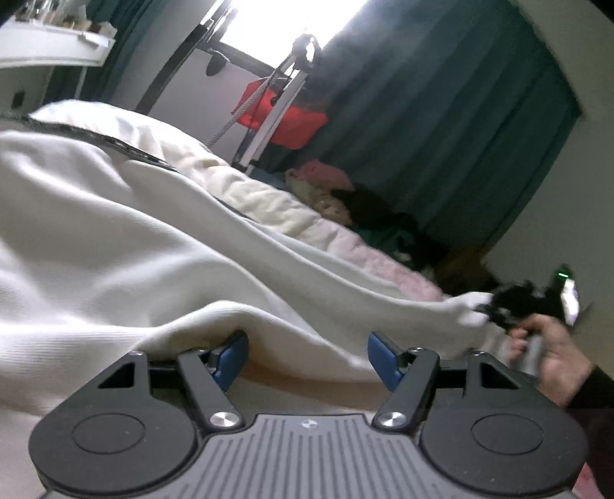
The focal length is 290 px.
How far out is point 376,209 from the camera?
1.340 m

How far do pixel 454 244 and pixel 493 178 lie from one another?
20.90 inches

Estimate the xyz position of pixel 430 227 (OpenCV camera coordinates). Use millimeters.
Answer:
(729, -240, 1696)

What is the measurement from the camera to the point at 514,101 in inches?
50.41

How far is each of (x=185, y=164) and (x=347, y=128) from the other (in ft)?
4.015

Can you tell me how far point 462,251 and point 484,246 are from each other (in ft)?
1.174

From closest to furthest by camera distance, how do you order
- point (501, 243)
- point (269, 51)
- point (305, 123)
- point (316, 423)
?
point (316, 423), point (305, 123), point (269, 51), point (501, 243)

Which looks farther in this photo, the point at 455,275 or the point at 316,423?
the point at 455,275

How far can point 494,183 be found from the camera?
1.570 meters

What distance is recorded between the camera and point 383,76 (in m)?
1.234

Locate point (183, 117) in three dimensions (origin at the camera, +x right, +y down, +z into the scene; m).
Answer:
(-0.710, -0.801, 1.286)

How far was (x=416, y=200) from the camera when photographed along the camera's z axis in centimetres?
160.5

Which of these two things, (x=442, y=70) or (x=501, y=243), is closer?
(x=442, y=70)

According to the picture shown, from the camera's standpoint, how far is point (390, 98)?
130.1cm

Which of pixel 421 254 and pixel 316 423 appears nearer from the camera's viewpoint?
pixel 316 423

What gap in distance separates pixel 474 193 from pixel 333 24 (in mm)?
1344

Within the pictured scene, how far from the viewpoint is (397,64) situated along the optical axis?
47.19 inches

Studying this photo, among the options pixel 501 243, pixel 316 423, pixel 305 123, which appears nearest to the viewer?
pixel 316 423

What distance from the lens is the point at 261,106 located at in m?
0.939

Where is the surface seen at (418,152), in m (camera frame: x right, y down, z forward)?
(0.589, -0.640, 1.462)

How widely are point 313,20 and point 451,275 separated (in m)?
1.644

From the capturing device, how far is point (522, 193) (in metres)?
1.610

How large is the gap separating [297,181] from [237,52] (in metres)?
0.861
